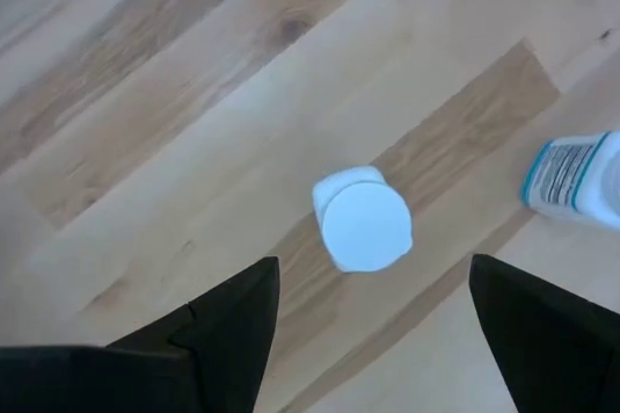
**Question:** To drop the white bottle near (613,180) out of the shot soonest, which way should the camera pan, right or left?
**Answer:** left

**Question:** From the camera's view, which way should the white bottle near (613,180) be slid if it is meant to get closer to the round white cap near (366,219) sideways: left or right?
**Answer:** left

